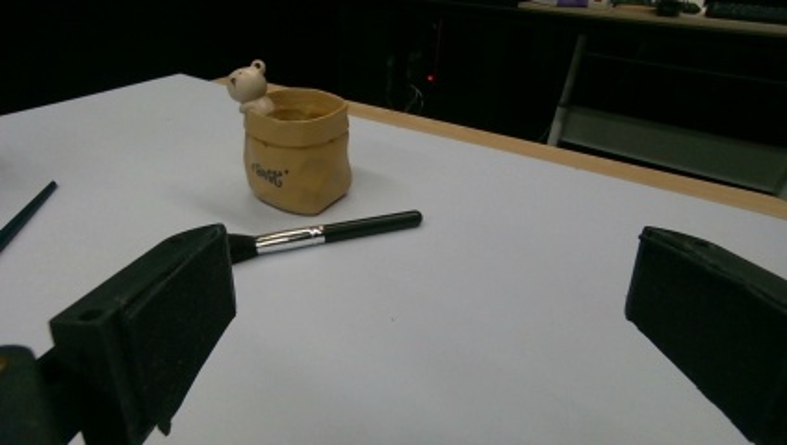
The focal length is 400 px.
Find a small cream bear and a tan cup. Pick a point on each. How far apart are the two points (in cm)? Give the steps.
Small cream bear: pixel (247, 86), depth ≈ 27.5 cm
Tan cup: pixel (299, 175), depth ≈ 28.9 cm
Difference in the image plane ≈ 6.8 cm
Depth difference = 28.9 - 27.5 = 1.4 cm
Distance = √(difference in the image plane² + depth difference²) = √(6.8² + 1.4²) = 6.9 cm
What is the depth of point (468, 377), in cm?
19.6
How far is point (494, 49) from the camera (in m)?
1.612
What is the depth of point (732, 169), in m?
1.335
